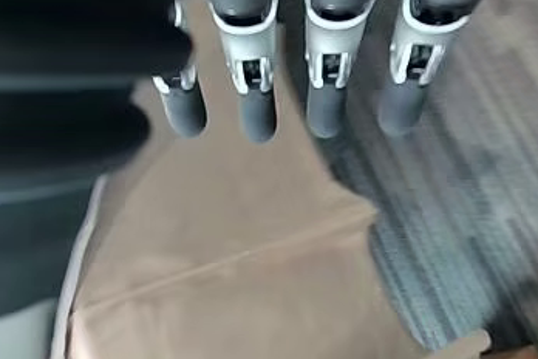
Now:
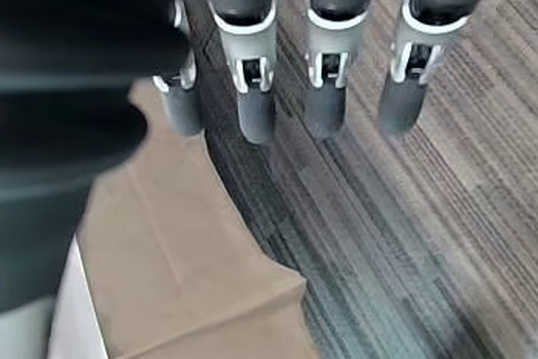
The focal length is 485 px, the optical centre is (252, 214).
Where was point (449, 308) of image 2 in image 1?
[520, 249]
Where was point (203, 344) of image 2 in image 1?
[267, 266]
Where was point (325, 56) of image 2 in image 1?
on the gripper
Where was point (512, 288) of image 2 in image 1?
out of view
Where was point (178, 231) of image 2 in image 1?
[246, 151]
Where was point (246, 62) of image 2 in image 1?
on the gripper
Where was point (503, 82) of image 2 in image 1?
out of view
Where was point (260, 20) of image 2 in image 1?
on the gripper
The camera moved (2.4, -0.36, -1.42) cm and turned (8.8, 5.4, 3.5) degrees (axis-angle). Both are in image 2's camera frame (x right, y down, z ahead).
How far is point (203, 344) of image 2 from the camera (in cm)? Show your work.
Same point in image 1: (267, 266)
Lens distortion: small
Without the rotation = (267, 266) rotated by (-8.8, -5.4, -3.5) degrees = (227, 344)
Parallax in x = 227 − 203 = 24 px
Pixels from centre = 227 − 252 = -25 px
Depth = (focal length × move right − pixels from centre × move ahead) ÷ parallax = (485 × 2.4 − (-25) × (-1.42)) ÷ 24 = (1164 − 35.5) ÷ 24 = 1128.5 ÷ 24 = 47.0 cm
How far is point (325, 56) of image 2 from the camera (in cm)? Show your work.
Same point in image 1: it moves with the camera, so can't triangulate
Estimated depth ≈ 14.5 cm
